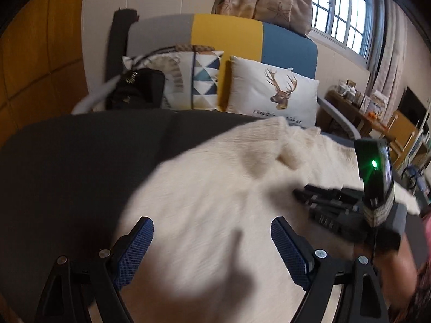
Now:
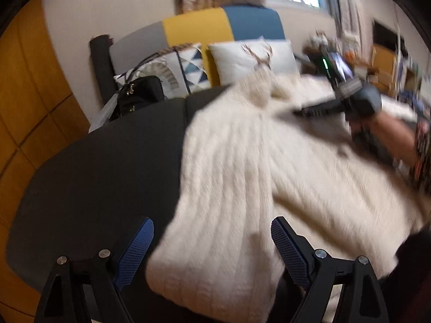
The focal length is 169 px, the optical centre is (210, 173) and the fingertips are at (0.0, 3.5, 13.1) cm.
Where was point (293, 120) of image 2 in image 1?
[289, 210]
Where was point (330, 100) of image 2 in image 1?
[349, 203]
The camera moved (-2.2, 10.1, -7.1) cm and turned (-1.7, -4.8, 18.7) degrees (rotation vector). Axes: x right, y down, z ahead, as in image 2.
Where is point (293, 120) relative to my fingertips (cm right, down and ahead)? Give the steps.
Same point in image 1: (289, 210)
Lens distortion: too large to triangulate
Depth by eye: about 26.2 cm
Right of the camera: about 14.6 cm
Down from the camera: about -9.3 cm
Offset = (right, down, depth) - fingertips = (14.6, -9.3, 26.2) - (0.0, 3.5, 13.1) = (14.6, -12.8, 13.1) cm
If I closed now, would that point be between the fingertips? no
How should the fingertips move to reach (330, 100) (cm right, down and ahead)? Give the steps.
Same point in image 1: (349, 203)
Lens distortion: too large to triangulate
Depth by eye: about 18.8 cm
Right of the camera: about 18.1 cm
Down from the camera: about -11.0 cm
Offset = (right, down, depth) - fingertips = (18.1, -11.0, 18.8) - (0.0, 3.5, 13.1) = (18.1, -14.5, 5.7) cm
If I closed now, would that point be between the fingertips? no
